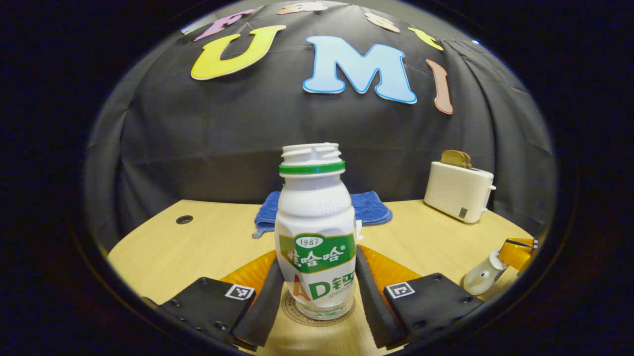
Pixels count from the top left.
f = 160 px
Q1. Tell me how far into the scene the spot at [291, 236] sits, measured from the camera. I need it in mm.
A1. Approx. 85 mm.

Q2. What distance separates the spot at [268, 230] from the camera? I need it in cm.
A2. Approx. 32.0 cm.

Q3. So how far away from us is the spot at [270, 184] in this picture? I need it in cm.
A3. Approx. 45.0 cm.

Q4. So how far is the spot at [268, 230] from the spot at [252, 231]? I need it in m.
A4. Approx. 0.039 m.

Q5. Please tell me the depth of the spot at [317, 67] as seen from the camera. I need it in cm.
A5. Approx. 34.9 cm.

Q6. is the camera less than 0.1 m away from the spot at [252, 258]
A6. No.

